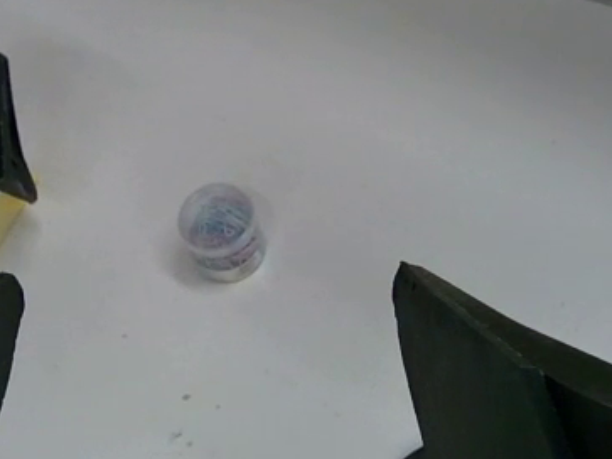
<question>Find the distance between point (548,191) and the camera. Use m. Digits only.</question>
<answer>0.529</answer>
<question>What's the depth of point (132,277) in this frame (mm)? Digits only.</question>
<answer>526</answer>
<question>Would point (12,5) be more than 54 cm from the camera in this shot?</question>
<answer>Yes</answer>
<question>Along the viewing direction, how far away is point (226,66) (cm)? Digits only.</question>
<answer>62.9</answer>
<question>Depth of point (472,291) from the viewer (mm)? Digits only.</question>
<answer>496</answer>
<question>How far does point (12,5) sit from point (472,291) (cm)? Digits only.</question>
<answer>57.9</answer>
